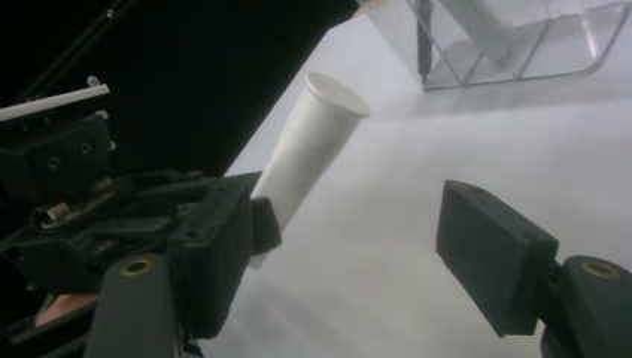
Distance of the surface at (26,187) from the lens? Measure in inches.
5.8 inches or so.
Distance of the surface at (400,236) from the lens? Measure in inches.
8.2 inches or so.
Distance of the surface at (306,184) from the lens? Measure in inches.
5.0 inches or so.
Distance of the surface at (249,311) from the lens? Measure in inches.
10.6 inches or so.
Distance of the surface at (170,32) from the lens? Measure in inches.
41.7 inches or so.
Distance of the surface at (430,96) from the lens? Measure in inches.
10.8 inches or so.
